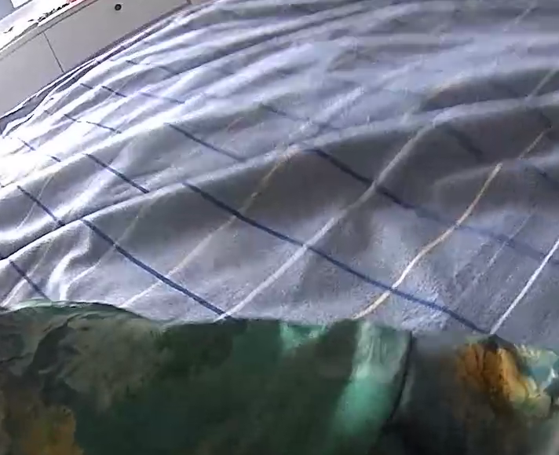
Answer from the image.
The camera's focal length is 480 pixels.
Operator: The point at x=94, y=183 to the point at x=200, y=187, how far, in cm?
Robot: 10.3 centimeters.
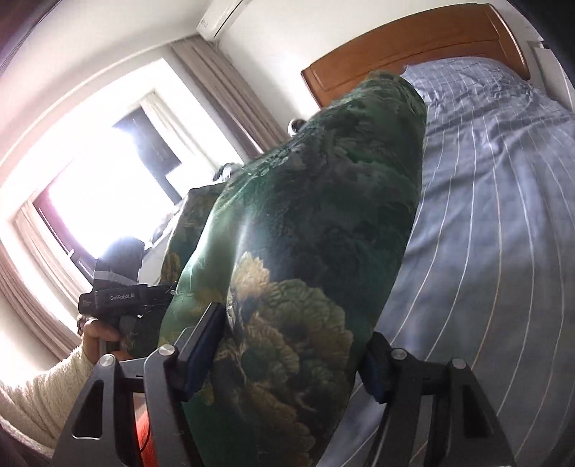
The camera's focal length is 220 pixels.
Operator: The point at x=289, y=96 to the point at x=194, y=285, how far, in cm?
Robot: 237.2 centimeters.
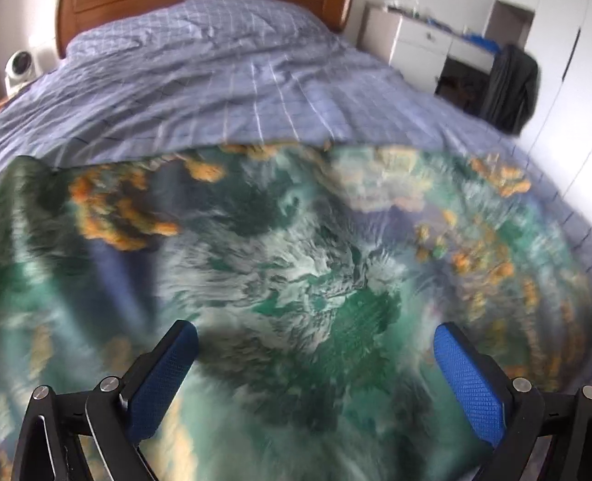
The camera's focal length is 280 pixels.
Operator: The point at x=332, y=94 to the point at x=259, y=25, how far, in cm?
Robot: 91.9 centimeters.
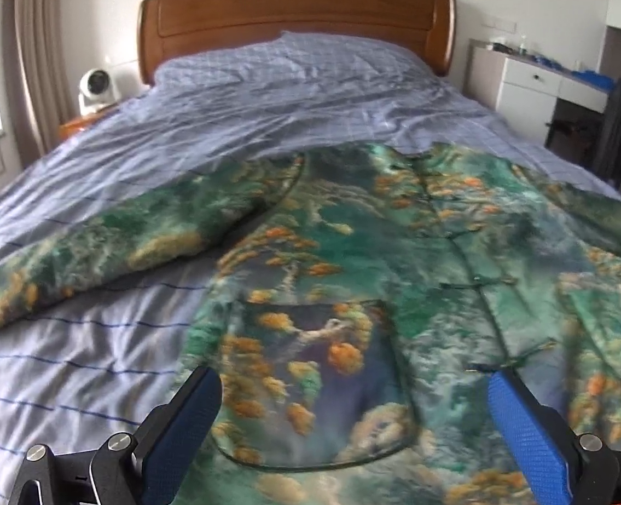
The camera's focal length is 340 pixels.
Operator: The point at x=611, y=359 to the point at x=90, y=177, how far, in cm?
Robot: 87.1 centimeters.
